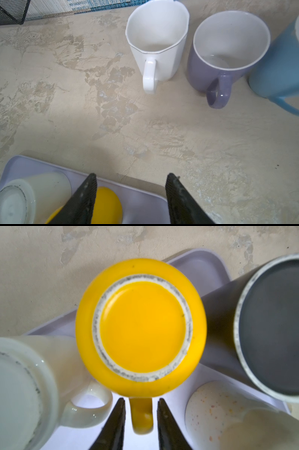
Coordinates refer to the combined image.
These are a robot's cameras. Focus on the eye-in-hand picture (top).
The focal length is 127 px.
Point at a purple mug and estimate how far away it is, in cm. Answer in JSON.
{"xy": [226, 58], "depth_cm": 24.1}
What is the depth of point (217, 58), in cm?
24.8
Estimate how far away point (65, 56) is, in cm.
35.4
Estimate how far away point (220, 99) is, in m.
0.17
